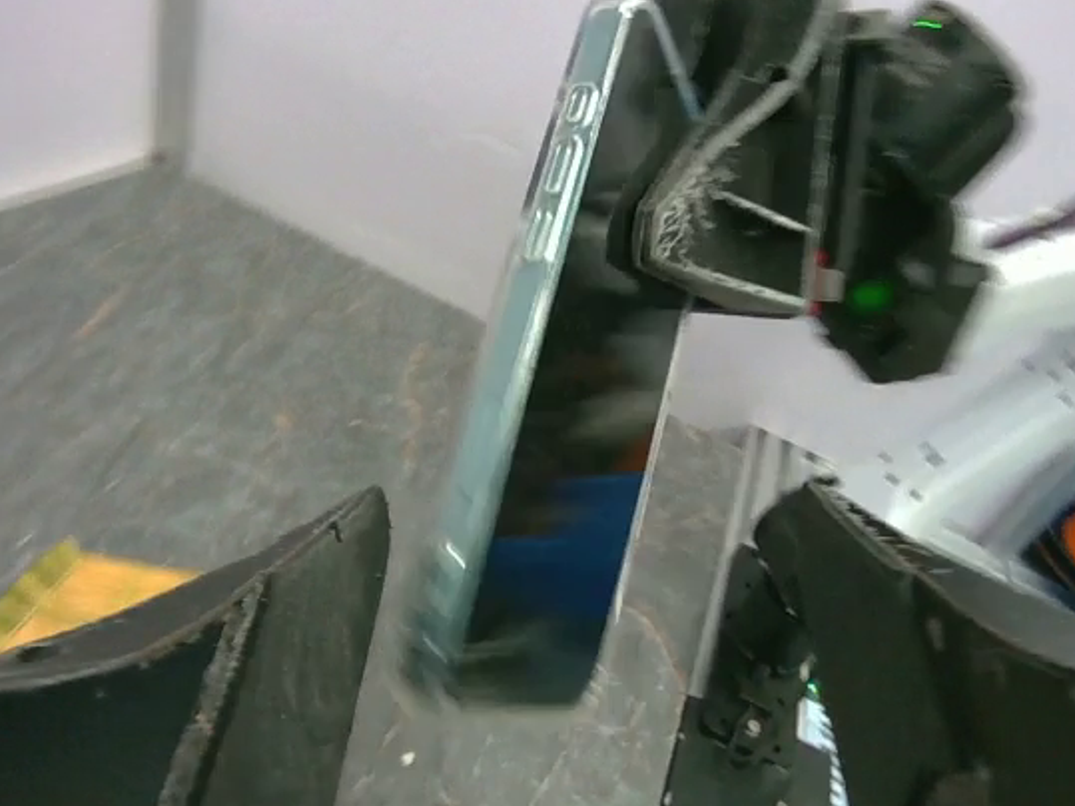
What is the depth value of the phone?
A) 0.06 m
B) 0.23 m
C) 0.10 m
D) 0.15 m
D) 0.15 m
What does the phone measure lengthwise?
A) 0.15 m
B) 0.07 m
A) 0.15 m
